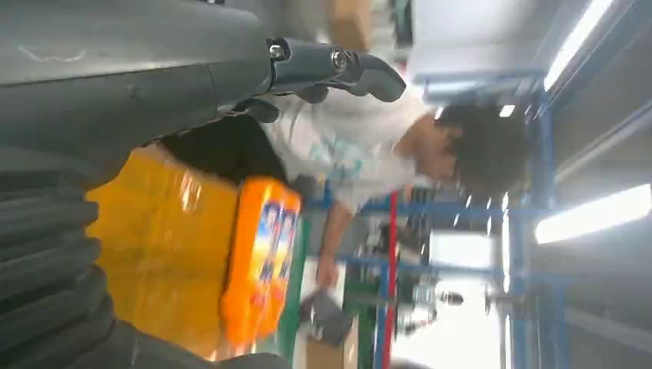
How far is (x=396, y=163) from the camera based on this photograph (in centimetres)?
82.7

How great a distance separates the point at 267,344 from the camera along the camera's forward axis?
734 mm

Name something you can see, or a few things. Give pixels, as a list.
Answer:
- held bottle (257, 269)
